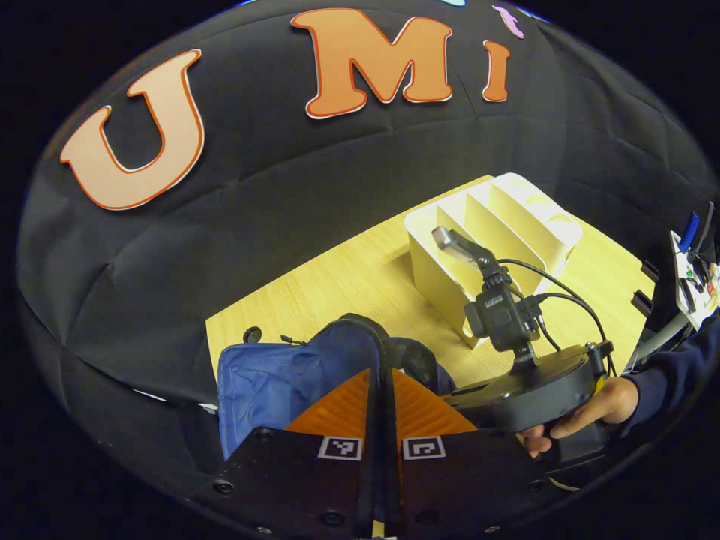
The white bookshelf seen at (494, 225) appears at a camera distance of 41 centimeters.
In terms of distance to the camera, between the wooden table seen at (344, 285) and the blue schoolbag seen at (269, 382) the larger belongs to the wooden table.
The camera sees pixel (376, 419) at a depth of 8 centimeters.
Pixel (270, 440) sits 6 centimeters from the camera.
From the lens, pixel (252, 202) is about 43 centimeters away.
Pixel (217, 306) has a depth from the camera of 58 centimeters.
The camera sees pixel (219, 346) at a depth of 53 centimeters.
Looking through the camera, pixel (535, 126) is about 49 centimeters away.
